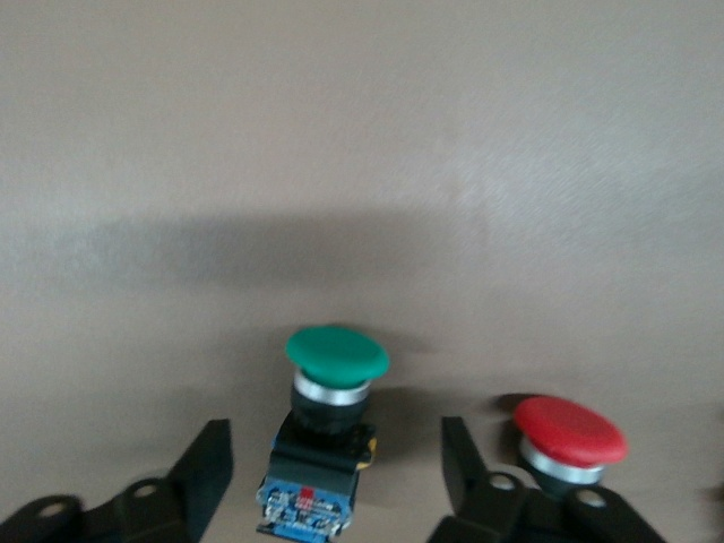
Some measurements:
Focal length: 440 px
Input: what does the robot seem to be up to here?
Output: it looks like it's handling or reaching for push buttons on a plain surface.
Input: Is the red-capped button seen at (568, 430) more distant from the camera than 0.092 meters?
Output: Yes
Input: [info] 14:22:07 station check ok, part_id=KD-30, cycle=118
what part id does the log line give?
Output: KD-30
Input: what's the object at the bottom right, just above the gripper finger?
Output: a red push button
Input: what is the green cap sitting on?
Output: the green cap is on top of a silver ring and a black body.
